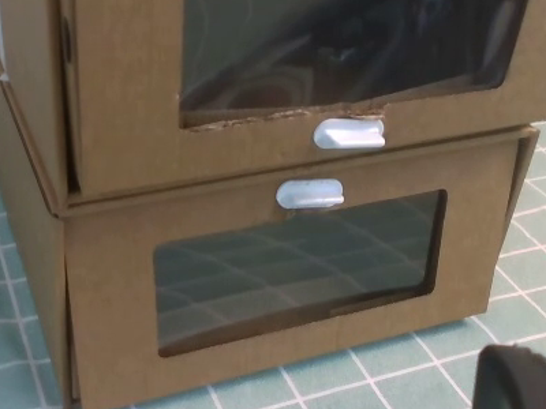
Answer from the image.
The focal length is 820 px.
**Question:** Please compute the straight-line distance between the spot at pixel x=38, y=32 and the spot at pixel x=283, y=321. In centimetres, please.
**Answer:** 22 centimetres

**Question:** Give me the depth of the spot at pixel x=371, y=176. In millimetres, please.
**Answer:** 445 millimetres

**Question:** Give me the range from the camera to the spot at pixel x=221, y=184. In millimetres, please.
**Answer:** 401 millimetres

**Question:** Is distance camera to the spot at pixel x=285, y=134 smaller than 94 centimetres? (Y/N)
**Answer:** Y

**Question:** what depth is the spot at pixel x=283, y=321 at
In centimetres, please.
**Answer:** 48 centimetres

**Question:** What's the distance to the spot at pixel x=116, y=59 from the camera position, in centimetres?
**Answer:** 34 centimetres

